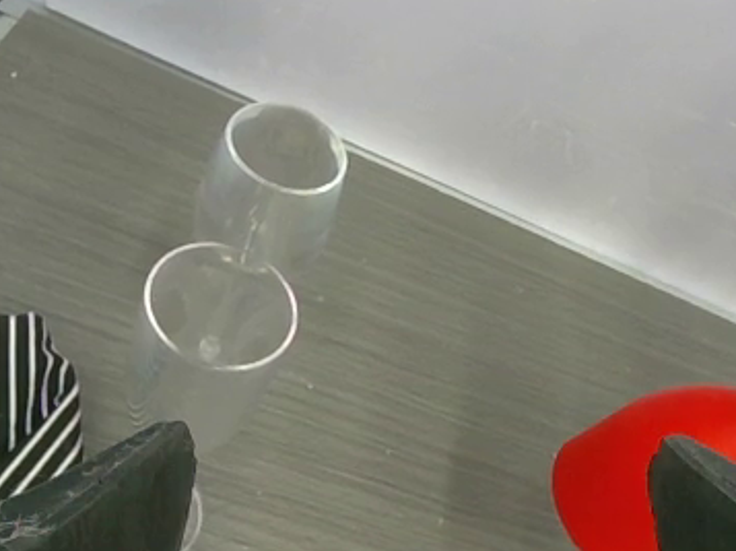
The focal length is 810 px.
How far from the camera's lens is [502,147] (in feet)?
2.199

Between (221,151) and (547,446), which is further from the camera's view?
(547,446)

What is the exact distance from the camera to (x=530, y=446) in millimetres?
558

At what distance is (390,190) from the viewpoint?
2.170 ft

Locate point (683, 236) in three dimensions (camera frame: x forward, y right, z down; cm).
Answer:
(69.7, 27.9, -3.5)

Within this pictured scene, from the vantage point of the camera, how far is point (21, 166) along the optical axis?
0.550 m

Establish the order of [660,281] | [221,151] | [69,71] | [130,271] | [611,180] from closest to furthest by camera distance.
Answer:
[221,151] → [130,271] → [69,71] → [611,180] → [660,281]

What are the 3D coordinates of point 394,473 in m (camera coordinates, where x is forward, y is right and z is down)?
(0.508, 0.017, 0.127)

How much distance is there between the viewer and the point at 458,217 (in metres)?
0.673

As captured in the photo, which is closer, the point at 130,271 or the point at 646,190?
the point at 130,271

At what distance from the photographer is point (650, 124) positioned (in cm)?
62.8

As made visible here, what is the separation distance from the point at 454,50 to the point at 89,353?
0.341 meters

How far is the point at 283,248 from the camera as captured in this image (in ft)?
1.326

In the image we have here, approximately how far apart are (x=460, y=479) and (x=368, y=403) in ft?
0.261

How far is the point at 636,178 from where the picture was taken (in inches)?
26.12

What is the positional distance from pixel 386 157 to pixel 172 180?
0.194 metres

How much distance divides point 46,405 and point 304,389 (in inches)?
6.18

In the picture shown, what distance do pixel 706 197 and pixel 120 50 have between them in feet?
1.582

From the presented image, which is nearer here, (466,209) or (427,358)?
(427,358)

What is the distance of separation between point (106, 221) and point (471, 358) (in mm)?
267

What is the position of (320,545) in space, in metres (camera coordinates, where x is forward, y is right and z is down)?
(0.462, -0.028, 0.158)

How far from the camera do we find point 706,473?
11.7cm

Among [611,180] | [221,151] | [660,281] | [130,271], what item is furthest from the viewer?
[660,281]
